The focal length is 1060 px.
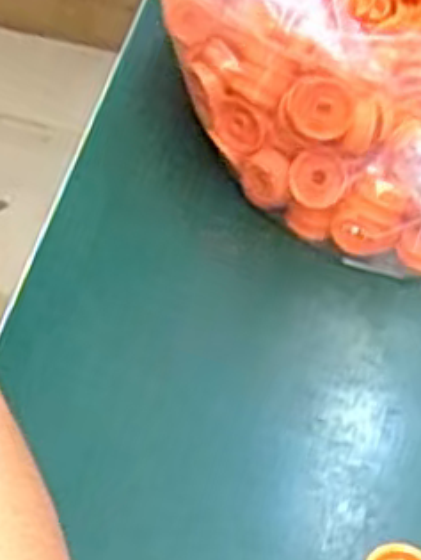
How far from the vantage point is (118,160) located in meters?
0.522

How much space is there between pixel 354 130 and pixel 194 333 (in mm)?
109

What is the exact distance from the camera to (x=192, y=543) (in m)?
0.379

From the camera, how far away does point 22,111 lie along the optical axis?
1.762 meters

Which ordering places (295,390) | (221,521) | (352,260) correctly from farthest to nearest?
(352,260) → (295,390) → (221,521)

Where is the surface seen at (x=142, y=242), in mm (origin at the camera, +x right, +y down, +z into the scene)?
(-31, -17, 498)

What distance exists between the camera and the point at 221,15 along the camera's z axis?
47.7 cm

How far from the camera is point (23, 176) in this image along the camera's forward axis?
1.750m

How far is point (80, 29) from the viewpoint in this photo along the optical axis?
6.272ft

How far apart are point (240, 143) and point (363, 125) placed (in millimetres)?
61

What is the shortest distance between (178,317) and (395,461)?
0.117m

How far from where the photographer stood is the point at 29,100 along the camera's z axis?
1762 millimetres

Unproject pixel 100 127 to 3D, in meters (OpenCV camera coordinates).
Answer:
(-0.052, -0.073, 0.523)

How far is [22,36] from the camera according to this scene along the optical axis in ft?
6.204

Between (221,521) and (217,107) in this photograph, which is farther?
(217,107)

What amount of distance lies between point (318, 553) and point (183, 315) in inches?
5.20

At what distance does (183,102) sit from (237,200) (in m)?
0.053

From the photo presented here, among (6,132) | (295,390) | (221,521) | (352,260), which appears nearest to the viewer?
(221,521)

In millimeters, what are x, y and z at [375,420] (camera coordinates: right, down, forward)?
(66, 56, 417)

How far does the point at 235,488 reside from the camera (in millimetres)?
396

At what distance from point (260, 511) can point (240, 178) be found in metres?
0.168

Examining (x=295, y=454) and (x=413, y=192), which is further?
(x=413, y=192)

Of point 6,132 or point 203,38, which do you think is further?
point 6,132
